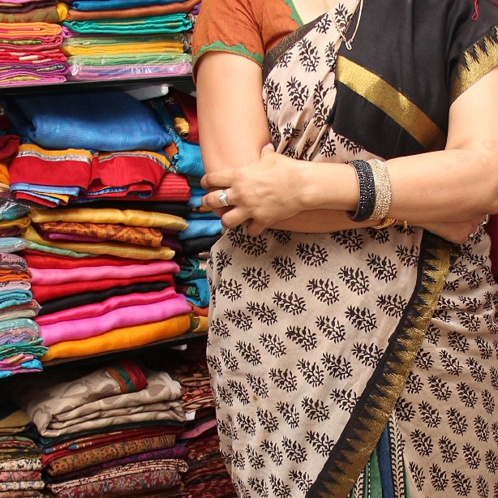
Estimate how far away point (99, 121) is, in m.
2.496
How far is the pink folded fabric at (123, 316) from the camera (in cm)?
252.7
